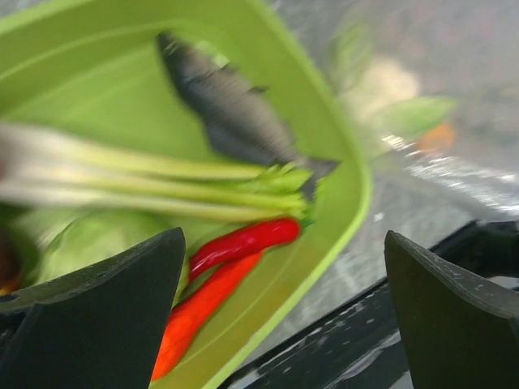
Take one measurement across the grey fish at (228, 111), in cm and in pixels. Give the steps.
True size ~ 18.5 cm
Endpoints: (162, 61), (318, 179)
Size in pixels = sqrt((318 - 162)**2 + (179 - 61)**2) = 196 px
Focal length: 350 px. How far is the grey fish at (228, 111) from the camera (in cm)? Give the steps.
Depth = focal length * true size / size in pixels = 350 * 18.5 / 196 = 33.0 cm
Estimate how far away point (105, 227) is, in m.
0.24
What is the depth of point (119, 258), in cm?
10.5
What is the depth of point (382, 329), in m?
0.43
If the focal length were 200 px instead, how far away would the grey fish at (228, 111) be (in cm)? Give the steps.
Depth = focal length * true size / size in pixels = 200 * 18.5 / 196 = 18.9 cm
